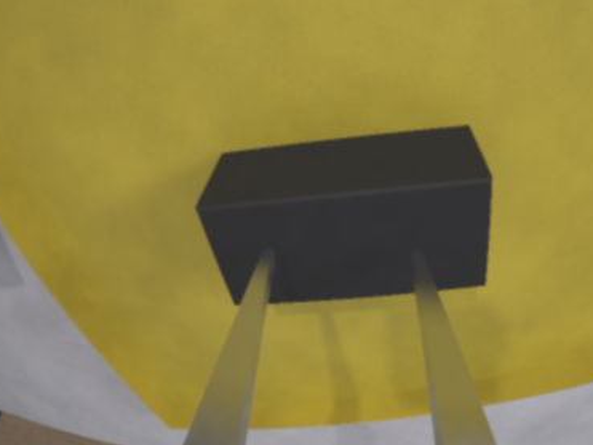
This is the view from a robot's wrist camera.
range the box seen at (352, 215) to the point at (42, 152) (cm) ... 10.5
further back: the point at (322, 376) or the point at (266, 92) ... point at (322, 376)
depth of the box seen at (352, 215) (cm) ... 10.6
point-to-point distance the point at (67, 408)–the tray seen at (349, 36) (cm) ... 27.6
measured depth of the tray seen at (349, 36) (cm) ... 10.8
